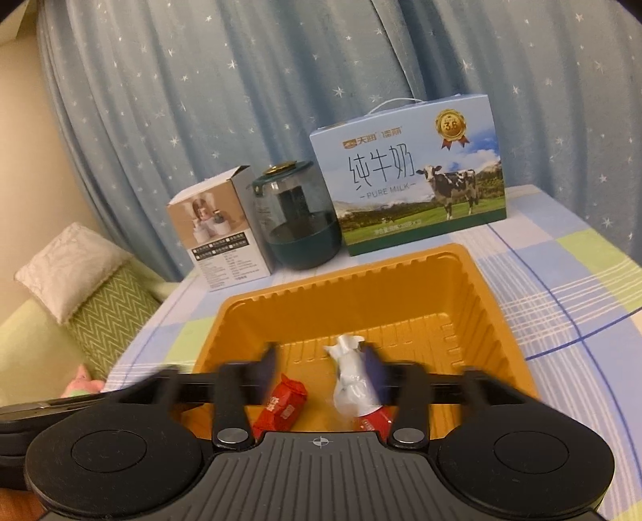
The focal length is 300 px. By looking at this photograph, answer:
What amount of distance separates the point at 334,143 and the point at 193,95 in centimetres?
61.3

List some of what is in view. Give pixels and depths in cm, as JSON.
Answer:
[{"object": "cushion", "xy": [80, 281], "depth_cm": 86.5}, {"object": "white packet", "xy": [351, 377], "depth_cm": 23.5}, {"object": "red wrapper", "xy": [283, 405], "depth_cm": 24.0}]

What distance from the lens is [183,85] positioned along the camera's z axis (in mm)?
696

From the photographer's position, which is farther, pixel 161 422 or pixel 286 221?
pixel 286 221

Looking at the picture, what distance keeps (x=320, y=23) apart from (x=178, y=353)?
76.4 centimetres

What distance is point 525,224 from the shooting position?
0.384 metres

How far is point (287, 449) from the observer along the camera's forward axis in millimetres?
54

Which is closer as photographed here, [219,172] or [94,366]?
[219,172]

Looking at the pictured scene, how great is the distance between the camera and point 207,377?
8.6 centimetres

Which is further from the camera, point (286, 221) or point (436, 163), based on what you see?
point (286, 221)

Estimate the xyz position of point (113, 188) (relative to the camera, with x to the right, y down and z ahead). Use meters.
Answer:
(-0.932, -0.400, 1.082)

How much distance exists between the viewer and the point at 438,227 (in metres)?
0.440

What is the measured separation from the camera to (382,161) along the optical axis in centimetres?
39.9

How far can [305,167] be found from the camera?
0.431 metres

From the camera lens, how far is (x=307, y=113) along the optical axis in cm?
65.6

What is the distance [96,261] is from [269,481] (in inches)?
49.17

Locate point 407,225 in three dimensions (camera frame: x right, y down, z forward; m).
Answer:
(0.134, -0.081, 0.444)

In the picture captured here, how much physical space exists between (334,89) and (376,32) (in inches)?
8.80
